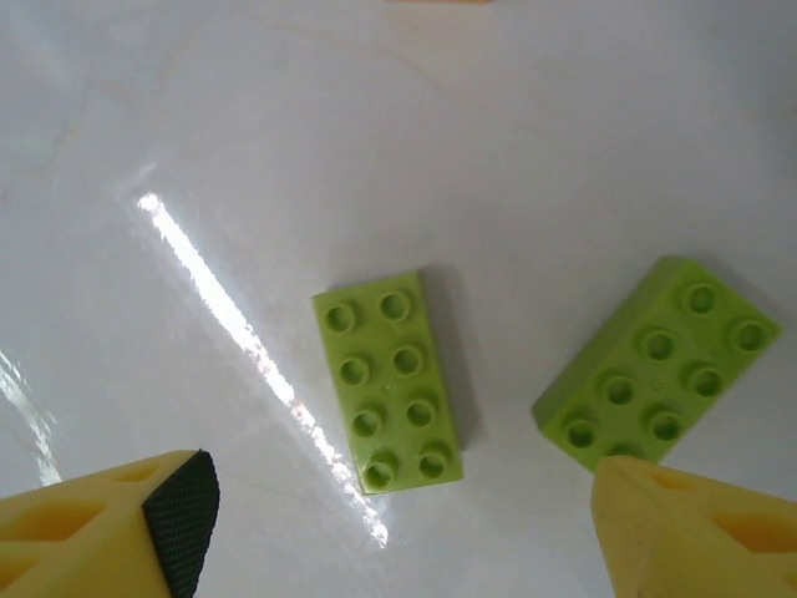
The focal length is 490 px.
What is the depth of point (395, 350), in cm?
14.1
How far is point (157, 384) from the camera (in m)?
0.173
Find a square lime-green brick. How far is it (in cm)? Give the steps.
Pixel: (685, 335)
Endpoints: (576, 460), (727, 287)
Apparent size = √((727 - 576)² + (460 - 287)²) = 230 px
Real size ≈ 6.2 cm
Depth = focal length × real size / apparent size = 490 × 6.2 / 230 = 13.2 cm
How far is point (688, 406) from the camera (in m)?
0.135
